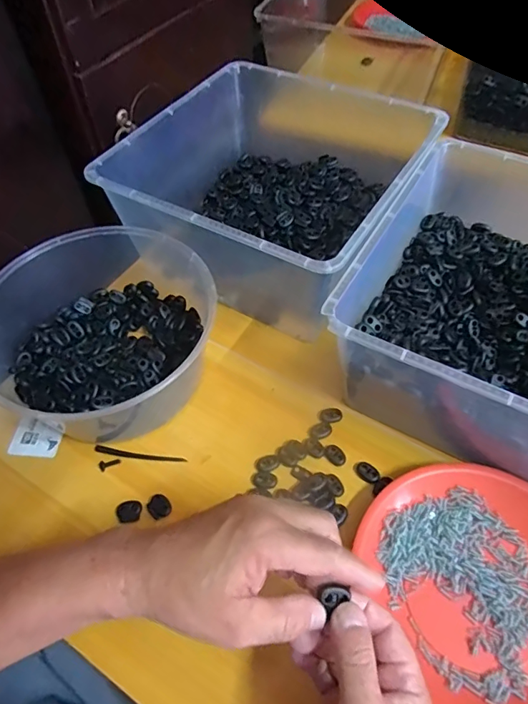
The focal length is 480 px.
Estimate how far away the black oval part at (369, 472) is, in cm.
44.3
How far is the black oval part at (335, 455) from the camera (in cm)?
45.2
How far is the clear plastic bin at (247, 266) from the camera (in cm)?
57.7
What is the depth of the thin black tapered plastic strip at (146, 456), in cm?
46.9
